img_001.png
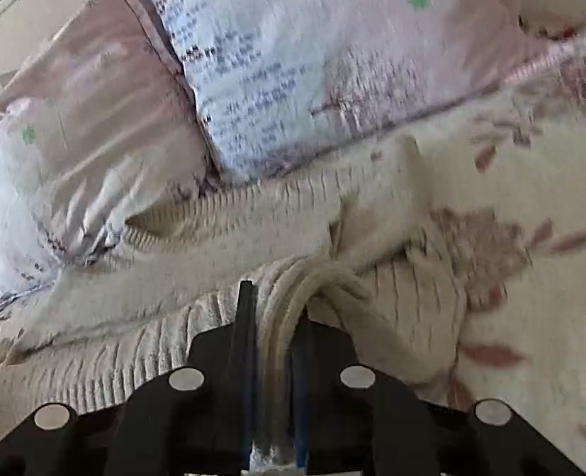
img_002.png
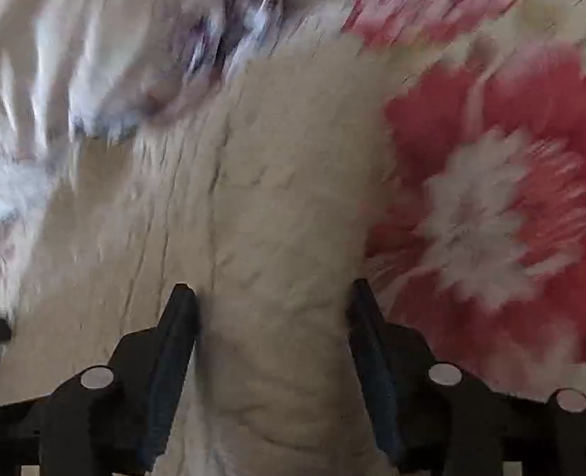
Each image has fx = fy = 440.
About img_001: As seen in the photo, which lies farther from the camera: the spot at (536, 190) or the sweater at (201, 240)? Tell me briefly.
Looks like the sweater at (201, 240).

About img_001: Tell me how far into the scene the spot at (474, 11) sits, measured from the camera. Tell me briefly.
404 mm from the camera.

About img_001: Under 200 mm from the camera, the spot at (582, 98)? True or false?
False.

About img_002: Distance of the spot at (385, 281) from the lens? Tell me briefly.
139 mm or so.

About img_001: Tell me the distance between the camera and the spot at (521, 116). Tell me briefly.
Somewhere near 375 mm.

